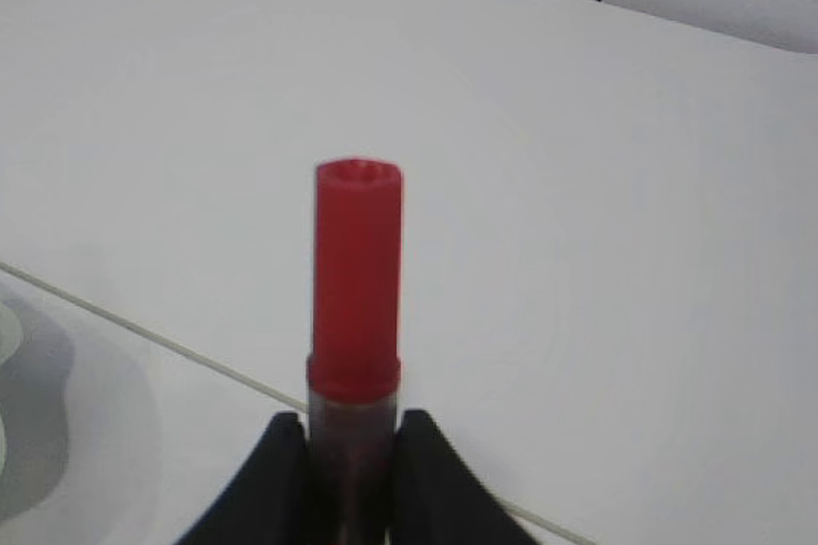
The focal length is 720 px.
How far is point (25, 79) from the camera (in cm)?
55.8
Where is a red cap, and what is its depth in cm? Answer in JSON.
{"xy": [354, 368], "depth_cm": 10.4}
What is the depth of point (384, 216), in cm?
9.6
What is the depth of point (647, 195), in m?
0.493
